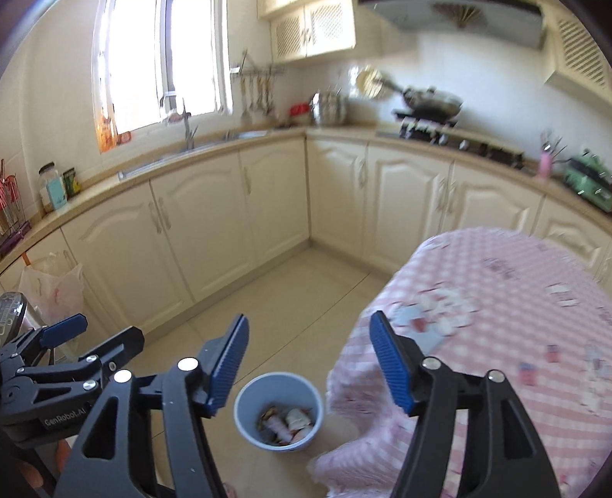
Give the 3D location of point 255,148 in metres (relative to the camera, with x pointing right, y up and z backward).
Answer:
(-0.243, 0.486, -1.069)

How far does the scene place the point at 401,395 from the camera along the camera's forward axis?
7.0 centimetres

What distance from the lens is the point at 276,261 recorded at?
1481mm

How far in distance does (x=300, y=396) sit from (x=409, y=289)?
1.969 ft

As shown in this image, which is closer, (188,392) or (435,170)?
(188,392)

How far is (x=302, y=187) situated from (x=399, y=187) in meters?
0.60

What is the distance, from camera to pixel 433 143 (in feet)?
2.84

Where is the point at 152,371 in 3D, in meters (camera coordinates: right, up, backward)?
(-0.739, -0.579, -0.860)

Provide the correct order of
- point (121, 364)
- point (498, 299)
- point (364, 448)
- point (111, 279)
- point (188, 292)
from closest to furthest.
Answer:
point (121, 364) < point (364, 448) < point (498, 299) < point (111, 279) < point (188, 292)

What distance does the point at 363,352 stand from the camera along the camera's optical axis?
292mm

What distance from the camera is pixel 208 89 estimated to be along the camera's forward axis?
1.39 metres

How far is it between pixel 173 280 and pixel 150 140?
0.88m

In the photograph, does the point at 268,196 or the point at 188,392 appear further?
the point at 268,196

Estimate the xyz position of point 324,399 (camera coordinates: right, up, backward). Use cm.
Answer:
(7.1, -57.2, -77.6)

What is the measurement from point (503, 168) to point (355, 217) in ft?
2.67

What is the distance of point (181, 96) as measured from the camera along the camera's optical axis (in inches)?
40.68

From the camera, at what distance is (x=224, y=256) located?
117.9 centimetres

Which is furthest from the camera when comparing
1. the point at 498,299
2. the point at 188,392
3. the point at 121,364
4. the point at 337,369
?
the point at 337,369

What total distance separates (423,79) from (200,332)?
1.95 metres

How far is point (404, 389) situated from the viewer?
0.224ft

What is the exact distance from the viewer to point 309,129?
1276mm

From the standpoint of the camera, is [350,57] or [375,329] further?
[350,57]

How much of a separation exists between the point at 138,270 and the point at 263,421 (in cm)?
79.9
